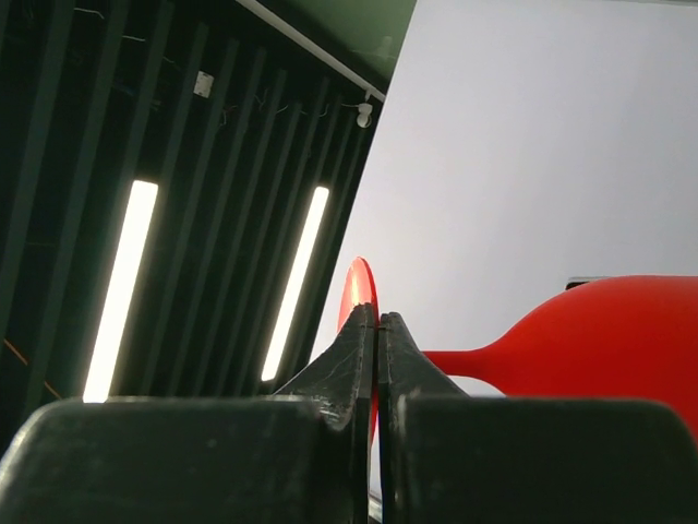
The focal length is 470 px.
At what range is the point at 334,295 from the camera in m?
1.02

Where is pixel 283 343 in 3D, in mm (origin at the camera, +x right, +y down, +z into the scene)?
(-393, 493, 2901)

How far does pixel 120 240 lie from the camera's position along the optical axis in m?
1.84

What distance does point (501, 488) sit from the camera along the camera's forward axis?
0.097 feet

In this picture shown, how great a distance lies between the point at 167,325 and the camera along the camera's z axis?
2.24 meters

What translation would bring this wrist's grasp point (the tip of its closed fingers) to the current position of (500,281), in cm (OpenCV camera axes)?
(26.0, 1.7, 67.1)

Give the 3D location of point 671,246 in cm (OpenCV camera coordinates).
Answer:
(49.4, -2.4, 67.9)

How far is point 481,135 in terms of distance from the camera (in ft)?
2.76

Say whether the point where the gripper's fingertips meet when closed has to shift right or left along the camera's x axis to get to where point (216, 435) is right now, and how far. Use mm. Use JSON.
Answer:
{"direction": "left", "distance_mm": 19}

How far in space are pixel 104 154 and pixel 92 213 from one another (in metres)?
0.23

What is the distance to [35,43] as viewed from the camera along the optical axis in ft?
4.71

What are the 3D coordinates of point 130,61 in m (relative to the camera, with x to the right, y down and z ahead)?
(-0.752, -0.693, 1.689)

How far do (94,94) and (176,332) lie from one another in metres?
1.13

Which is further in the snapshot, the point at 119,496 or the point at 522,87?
the point at 522,87

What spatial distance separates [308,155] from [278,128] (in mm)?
255

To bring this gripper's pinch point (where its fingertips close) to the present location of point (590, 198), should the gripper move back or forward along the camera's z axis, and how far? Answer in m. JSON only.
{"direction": "forward", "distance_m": 0.593}

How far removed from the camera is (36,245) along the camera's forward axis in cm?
171.8

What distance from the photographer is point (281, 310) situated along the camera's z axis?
9.099 feet

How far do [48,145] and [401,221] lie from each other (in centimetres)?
136.4

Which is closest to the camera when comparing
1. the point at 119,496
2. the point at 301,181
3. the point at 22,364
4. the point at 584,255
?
the point at 119,496

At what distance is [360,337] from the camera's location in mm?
110

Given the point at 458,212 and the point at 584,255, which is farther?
the point at 458,212

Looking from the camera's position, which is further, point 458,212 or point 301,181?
point 301,181

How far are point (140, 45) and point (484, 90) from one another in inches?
52.57

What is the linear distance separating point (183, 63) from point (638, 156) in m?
1.61

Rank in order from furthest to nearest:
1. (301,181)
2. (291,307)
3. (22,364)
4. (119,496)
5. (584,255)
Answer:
(291,307), (301,181), (22,364), (584,255), (119,496)

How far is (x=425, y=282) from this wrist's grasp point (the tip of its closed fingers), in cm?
76.1
